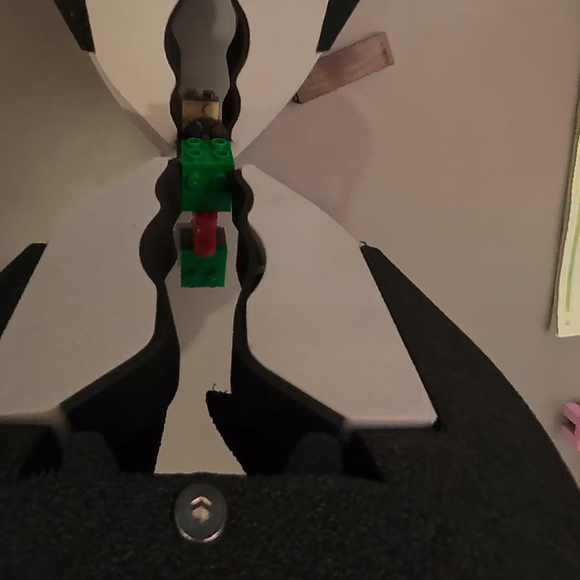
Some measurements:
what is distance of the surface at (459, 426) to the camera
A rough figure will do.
7cm.
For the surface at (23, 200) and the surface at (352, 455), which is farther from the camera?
The surface at (23, 200).
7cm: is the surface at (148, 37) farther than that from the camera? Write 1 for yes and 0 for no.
1
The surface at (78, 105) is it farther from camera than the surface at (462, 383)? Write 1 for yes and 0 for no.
1
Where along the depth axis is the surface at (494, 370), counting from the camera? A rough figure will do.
8cm.
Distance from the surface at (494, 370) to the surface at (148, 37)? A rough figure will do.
11cm.
